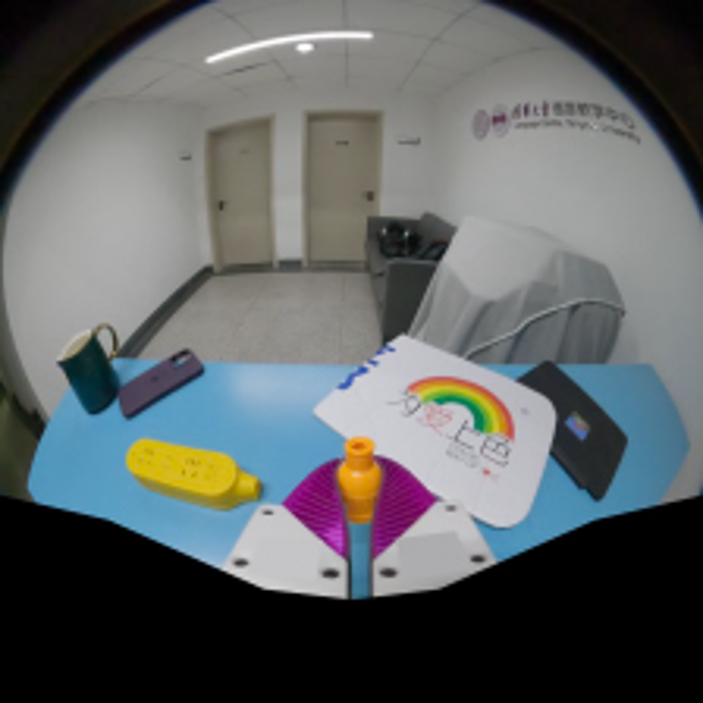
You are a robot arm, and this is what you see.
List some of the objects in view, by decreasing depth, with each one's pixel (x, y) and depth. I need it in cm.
beige door: [343, 149]; 256.9 cm
beige door: [240, 155]; 251.5 cm
black bag: [397, 240]; 233.7 cm
black bag: [434, 249]; 187.1 cm
gray sofa: [400, 287]; 157.0 cm
purple smartphone: [180, 368]; 37.9 cm
white rainbow paper bag: [478, 437]; 29.0 cm
yellow bottle: [208, 478]; 22.0 cm

